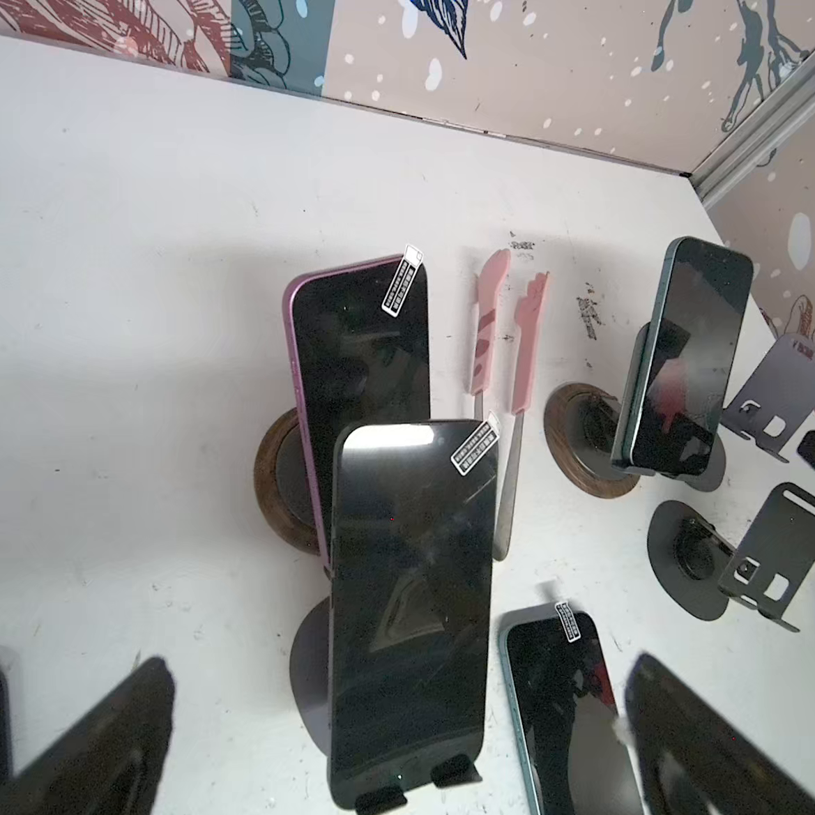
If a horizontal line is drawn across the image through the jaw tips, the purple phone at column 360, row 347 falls above it.
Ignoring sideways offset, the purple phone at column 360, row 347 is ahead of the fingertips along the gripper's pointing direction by 5.4in.
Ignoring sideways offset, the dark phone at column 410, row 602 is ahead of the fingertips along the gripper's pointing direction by 3.0in.
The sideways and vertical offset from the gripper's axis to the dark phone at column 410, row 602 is 0.3in to the right and 2.5in down.
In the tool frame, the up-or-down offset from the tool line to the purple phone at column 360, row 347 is 0.7in up.
